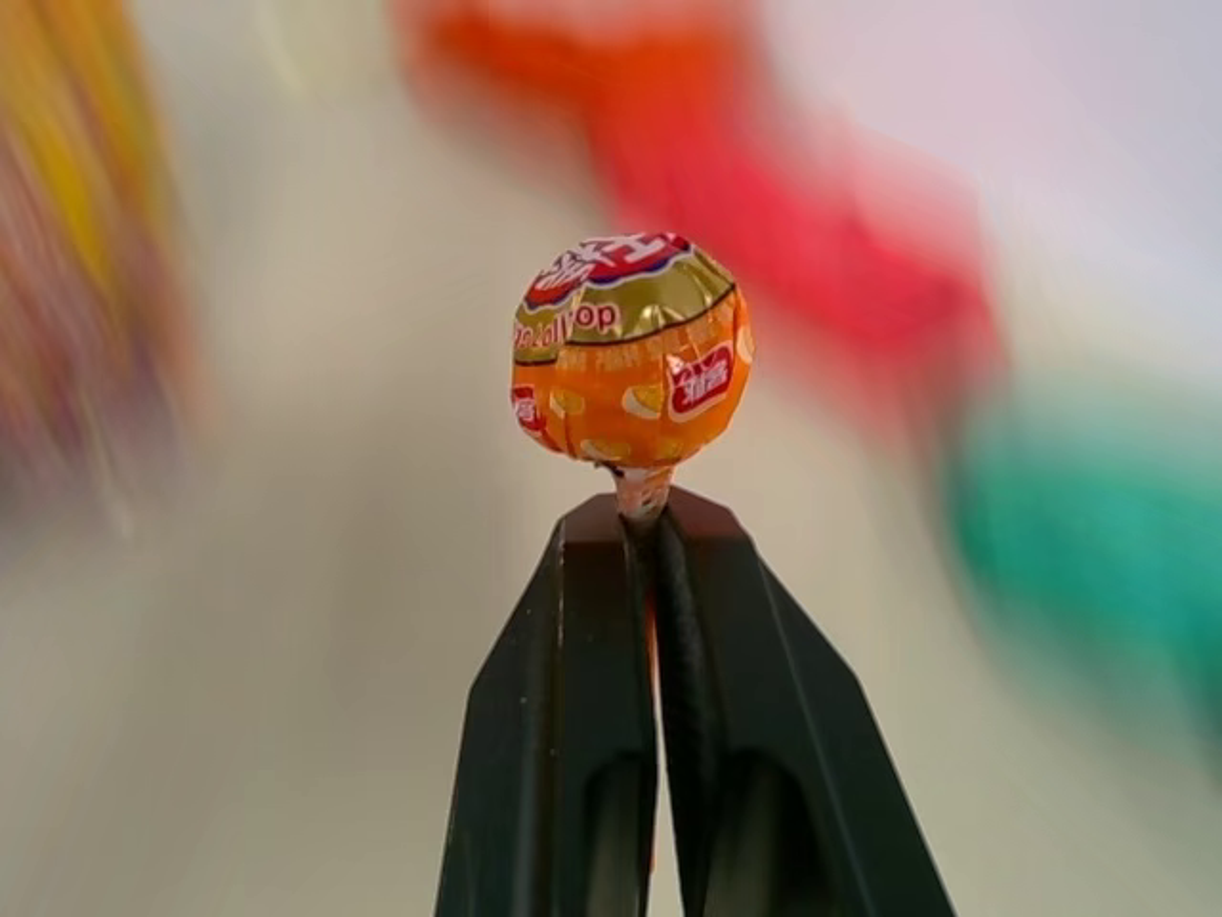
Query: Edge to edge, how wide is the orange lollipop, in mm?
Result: around 28 mm
